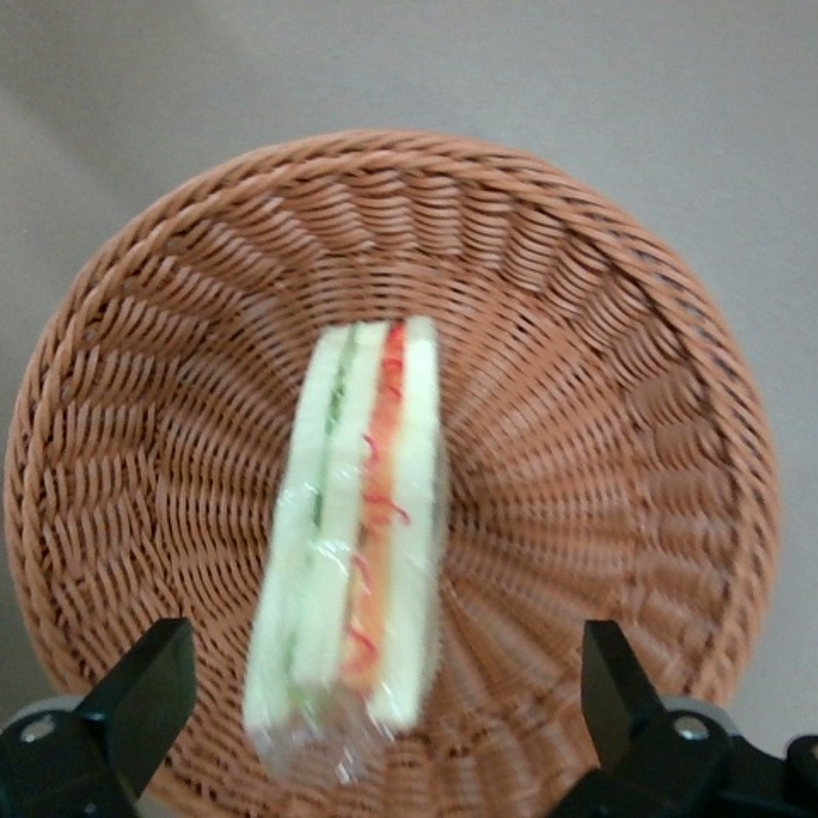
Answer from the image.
- Lateral shift needed to align the end effector with the sandwich at (357, 537)?
- left 14 mm
- How far forward along the gripper's axis does the sandwich at (357, 537) sit relative to the gripper's fingertips?
A) 22 mm
B) 6 mm
C) 42 mm
D) 11 mm
- C) 42 mm
- In the picture from the camera on the wrist, what's the up/down difference between the sandwich at (357, 537) and the gripper's direction line?
- up 9 mm
